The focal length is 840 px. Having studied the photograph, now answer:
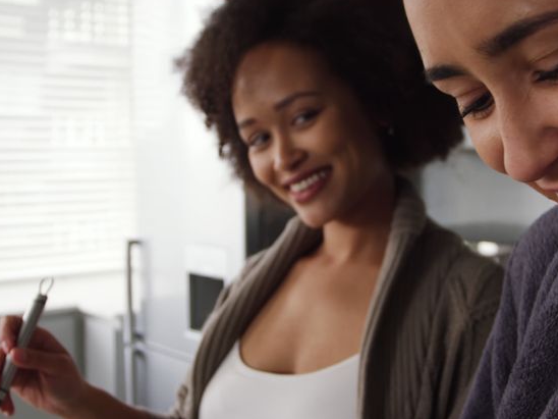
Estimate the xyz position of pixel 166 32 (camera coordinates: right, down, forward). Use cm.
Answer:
(-35, -56, 269)

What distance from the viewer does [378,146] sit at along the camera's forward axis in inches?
48.9

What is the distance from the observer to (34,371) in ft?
4.04

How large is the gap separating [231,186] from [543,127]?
1943mm

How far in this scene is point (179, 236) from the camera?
2691 mm

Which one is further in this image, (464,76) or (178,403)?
(178,403)

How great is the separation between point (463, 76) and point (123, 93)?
10.3 feet

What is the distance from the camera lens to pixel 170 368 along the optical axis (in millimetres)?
2706

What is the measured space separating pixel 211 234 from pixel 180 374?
460mm

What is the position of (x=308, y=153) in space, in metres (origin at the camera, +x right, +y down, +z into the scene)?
(0.04, -0.08, 1.17)

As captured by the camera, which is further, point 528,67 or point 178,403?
point 178,403

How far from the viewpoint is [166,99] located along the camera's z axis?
8.89 ft

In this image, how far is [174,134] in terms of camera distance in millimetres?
2683

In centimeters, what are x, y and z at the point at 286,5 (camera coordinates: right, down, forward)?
(1, -31, 126)

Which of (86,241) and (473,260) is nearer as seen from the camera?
(473,260)

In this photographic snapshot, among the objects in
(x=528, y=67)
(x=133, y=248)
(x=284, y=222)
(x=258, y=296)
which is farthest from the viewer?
(x=133, y=248)

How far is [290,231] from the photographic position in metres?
1.35

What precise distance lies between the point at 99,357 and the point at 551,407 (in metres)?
2.46

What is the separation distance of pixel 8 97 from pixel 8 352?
2.29 meters

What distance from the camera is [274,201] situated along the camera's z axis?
1474mm

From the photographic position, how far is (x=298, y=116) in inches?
46.5

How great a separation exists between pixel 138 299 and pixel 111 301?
29 cm

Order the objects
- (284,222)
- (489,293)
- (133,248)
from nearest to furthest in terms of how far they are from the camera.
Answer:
(489,293), (284,222), (133,248)
